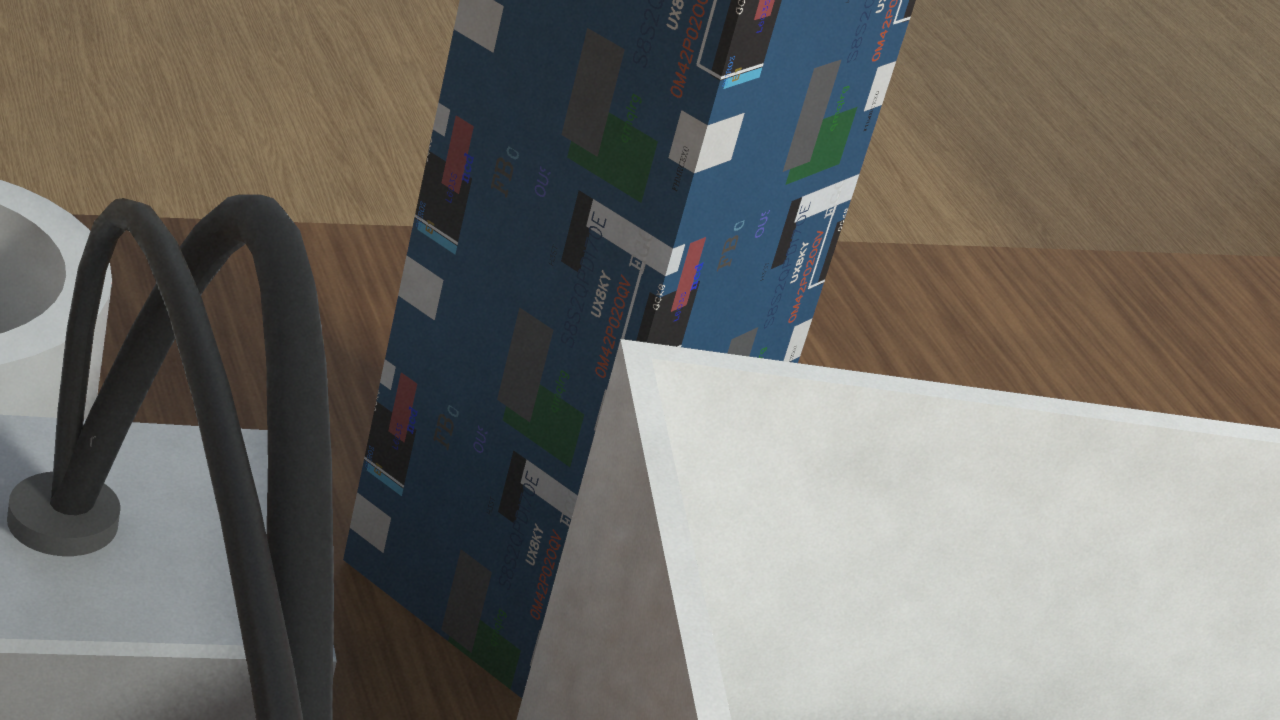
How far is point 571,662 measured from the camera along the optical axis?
0.478 m

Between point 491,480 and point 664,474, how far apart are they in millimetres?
109

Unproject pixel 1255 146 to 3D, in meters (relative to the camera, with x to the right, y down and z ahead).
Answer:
(0.714, -0.248, 2.578)

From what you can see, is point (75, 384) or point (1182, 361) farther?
point (1182, 361)

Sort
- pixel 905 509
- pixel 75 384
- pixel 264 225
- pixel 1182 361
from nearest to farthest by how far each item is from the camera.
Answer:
pixel 264 225
pixel 75 384
pixel 905 509
pixel 1182 361

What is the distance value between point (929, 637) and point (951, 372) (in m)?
0.228

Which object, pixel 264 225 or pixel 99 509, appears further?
pixel 99 509

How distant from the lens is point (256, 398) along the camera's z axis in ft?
2.077

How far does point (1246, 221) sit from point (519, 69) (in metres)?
2.023

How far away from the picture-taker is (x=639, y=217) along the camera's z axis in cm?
48.1

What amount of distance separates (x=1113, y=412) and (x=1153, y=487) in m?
0.022

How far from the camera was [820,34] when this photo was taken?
480mm

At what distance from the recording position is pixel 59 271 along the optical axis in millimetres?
586

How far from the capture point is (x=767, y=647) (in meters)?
0.518

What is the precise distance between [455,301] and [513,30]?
71 mm

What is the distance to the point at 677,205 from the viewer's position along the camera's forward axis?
1.554 feet

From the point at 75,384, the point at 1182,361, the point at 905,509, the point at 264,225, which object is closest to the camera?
the point at 264,225

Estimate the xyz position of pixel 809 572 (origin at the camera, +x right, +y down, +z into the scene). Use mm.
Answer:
(39, 48, 507)

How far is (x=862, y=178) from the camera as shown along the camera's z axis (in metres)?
2.260

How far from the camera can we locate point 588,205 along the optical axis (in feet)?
1.607

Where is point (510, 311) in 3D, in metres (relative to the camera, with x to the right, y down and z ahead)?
(-0.030, -0.011, 0.515)

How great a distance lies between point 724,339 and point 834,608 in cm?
6.7

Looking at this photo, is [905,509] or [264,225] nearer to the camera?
[264,225]
